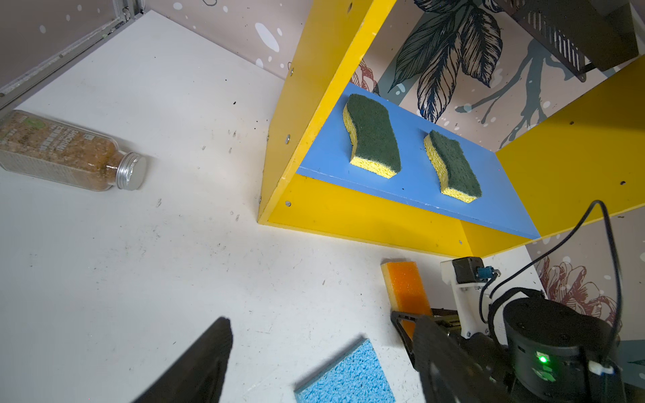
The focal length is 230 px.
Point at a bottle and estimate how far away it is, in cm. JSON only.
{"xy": [52, 155], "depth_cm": 22.9}
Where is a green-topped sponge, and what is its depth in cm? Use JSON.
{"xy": [366, 116], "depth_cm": 30.5}
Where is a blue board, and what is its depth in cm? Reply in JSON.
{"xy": [498, 210], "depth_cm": 40.4}
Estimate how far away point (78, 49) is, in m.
0.403
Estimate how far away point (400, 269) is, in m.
0.402
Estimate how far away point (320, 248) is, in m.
0.372
